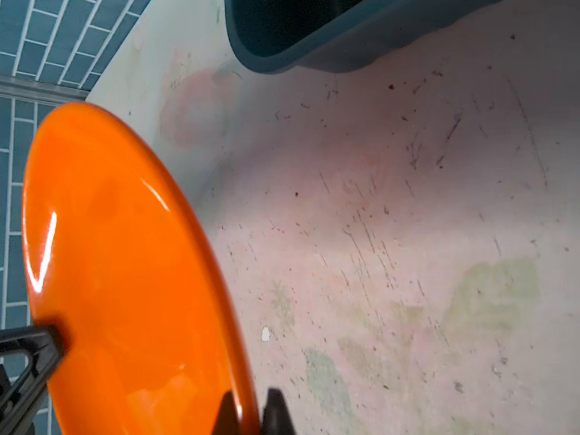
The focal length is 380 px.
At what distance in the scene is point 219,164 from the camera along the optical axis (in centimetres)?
35.9

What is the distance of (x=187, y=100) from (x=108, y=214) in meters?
0.310

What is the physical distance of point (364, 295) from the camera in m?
0.238

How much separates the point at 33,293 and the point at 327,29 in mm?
173

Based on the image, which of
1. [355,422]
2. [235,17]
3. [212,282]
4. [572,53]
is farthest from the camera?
[355,422]

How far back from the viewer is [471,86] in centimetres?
19.2

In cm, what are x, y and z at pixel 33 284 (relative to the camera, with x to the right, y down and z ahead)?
(-11.9, 2.9, 16.7)

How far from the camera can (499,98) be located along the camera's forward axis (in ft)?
0.603

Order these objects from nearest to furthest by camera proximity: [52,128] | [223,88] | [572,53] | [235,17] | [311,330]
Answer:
[52,128], [572,53], [235,17], [311,330], [223,88]

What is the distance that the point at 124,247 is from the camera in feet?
0.430

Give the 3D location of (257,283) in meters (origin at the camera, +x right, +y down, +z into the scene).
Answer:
(-0.028, 0.049, 0.313)

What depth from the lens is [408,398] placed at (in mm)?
218

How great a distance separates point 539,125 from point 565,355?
0.286 feet

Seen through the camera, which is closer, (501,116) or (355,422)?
(501,116)

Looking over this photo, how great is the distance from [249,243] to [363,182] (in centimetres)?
12.2

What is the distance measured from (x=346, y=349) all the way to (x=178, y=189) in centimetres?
19.2

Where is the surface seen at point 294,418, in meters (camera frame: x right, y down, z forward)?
(0.001, 0.131, 0.281)

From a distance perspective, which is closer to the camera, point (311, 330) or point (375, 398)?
point (375, 398)

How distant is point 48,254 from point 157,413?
7.9 centimetres

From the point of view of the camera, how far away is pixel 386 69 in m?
0.226

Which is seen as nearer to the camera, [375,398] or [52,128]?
[52,128]

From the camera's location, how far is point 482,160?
190 mm

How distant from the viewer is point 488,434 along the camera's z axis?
19.0 centimetres
